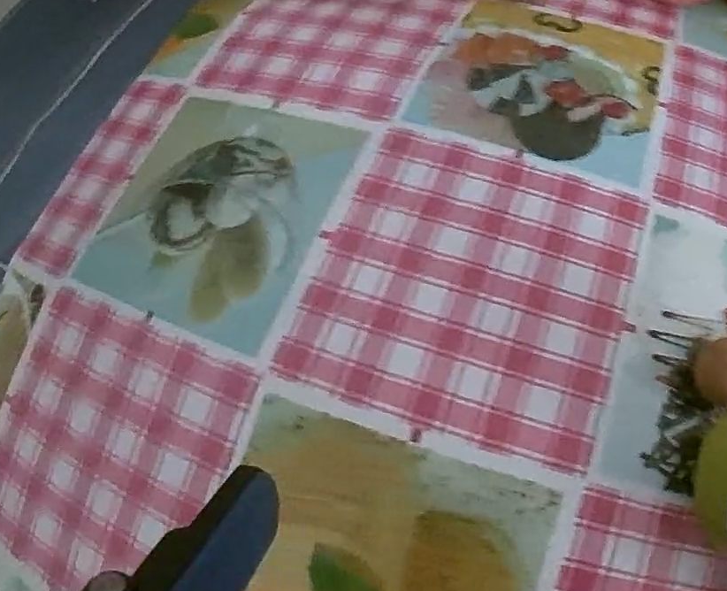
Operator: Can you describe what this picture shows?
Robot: A close view of a pink-and-white checked cloth with printed food-style picture panels, with a dark gripper-like part at the bottom and a yellow-green rounded object at the right edge.
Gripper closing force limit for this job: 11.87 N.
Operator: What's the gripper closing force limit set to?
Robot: 11.87 N
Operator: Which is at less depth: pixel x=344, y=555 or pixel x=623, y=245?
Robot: pixel x=344, y=555
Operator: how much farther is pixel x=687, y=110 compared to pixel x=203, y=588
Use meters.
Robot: ~0.148 meters
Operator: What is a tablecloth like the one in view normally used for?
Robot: Covering and protecting a table
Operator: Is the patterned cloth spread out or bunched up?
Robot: The cloth is spread out flat.
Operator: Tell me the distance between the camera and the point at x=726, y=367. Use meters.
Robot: ~0.158 meters
